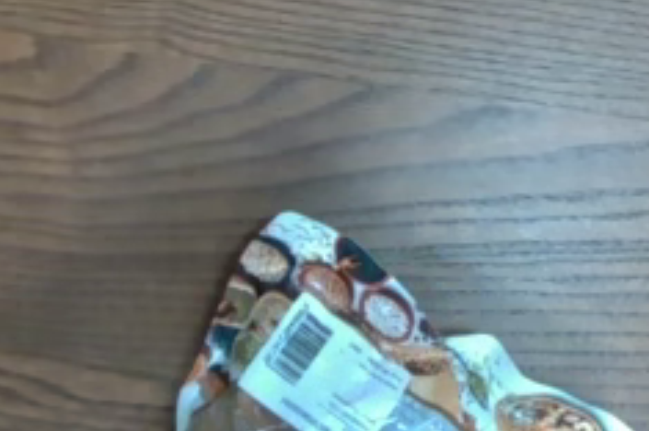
How far should the jaws open to grab the white barcode sticker near (318, 377)? Answer: 0.05 m
Say the depth of the white barcode sticker near (318, 377). Answer: 0.31 m
